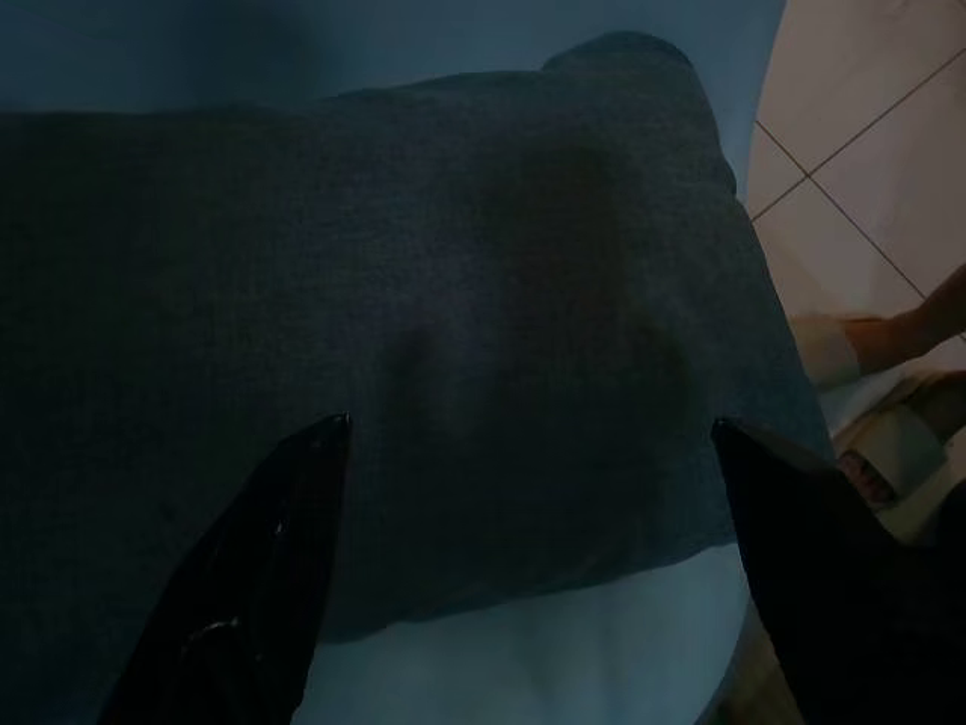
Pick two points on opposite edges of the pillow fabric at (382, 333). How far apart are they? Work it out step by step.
Physical size ≈ 19.2 cm
Endpoints: (350, 94), (420, 618)
Apparent size = √((420 − 350)² + (618 − 94)²) = 529 px
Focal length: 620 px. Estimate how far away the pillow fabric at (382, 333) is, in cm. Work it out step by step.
Depth = focal length × physical size ÷ apparent size = 620 × 19.2 ÷ 529 = 22.5 cm
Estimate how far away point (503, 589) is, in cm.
19.7
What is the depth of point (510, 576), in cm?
19.3
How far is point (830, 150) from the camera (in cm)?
89.3
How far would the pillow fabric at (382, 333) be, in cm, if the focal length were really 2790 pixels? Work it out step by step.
Depth = focal length × physical size ÷ apparent size = 2790 × 19.2 ÷ 529 = 101.3 cm
